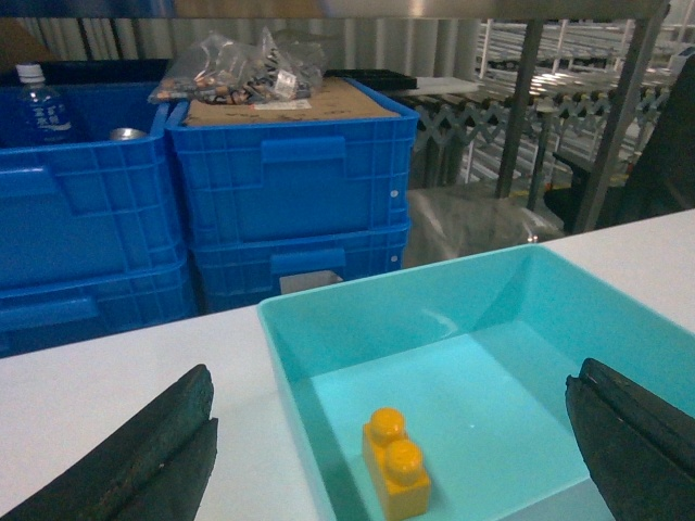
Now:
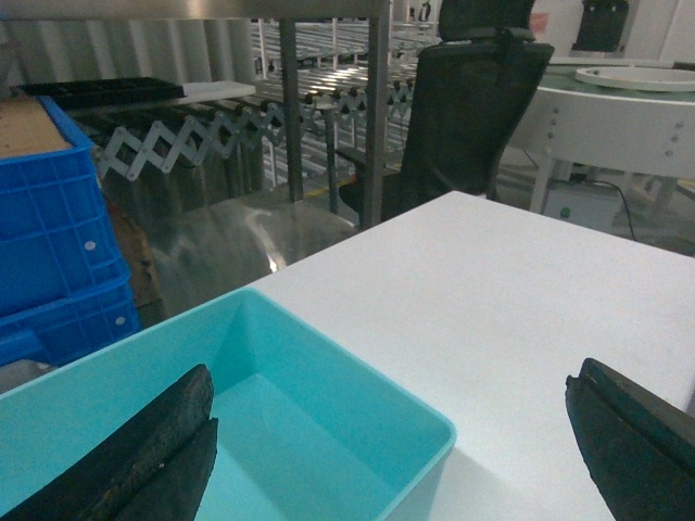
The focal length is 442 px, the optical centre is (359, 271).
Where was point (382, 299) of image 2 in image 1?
[628, 289]
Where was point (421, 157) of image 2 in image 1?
[654, 170]
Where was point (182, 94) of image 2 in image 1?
[415, 87]
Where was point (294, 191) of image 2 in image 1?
[501, 188]
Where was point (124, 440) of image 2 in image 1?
on the gripper
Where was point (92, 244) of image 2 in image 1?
[396, 193]
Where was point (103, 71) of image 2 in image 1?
[347, 61]
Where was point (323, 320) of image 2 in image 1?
hidden
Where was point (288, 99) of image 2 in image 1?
[518, 98]
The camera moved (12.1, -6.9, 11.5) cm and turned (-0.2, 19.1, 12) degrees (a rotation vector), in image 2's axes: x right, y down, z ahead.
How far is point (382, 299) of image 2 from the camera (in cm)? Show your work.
Same point in image 1: (628, 289)
Lens distortion: small
Corrected for the turn = (628, 289) rotated by (0.2, -19.1, -12) degrees = (454, 250)
Shift in x = 454 - 382 = 72 px
Pixels from centre = 454 - 359 = 95 px
Depth = (focal length * move right - pixels from centre * move ahead) / shift = (442 * 12.1 - 95 * 11.5) / 72 = (5348.2 - 1092.5) / 72 = 4255.7 / 72 = 59.1 cm
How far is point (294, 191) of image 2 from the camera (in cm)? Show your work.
Same point in image 1: (501, 188)
Lens distortion: small
Corrected for the turn = (501, 188) rotated by (0.2, -19.1, -12) degrees = (331, 178)
Shift in x = 331 - 294 = 37 px
Pixels from centre = 331 - 359 = -28 px
Depth = (focal length * move right - pixels from centre * move ahead) / shift = (442 * 12.1 - (-28) * 11.5) / 37 = (5348.2 - (-322)) / 37 = 5670.2 / 37 = 153.2 cm
